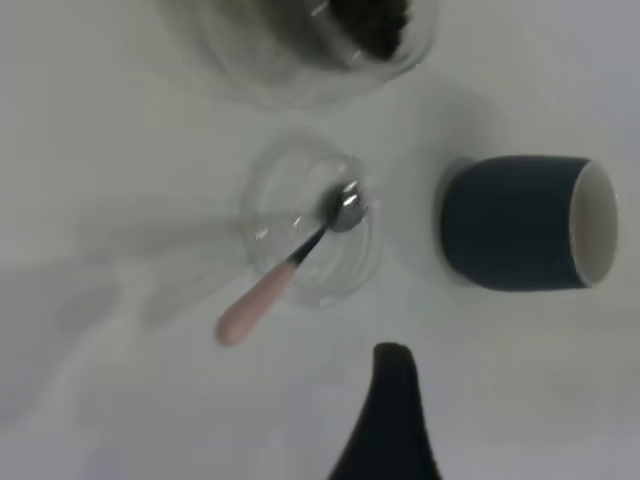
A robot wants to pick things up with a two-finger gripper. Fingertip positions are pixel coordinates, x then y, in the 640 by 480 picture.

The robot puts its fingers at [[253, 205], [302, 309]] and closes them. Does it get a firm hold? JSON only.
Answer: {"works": true}

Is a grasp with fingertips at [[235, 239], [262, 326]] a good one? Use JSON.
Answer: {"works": true}

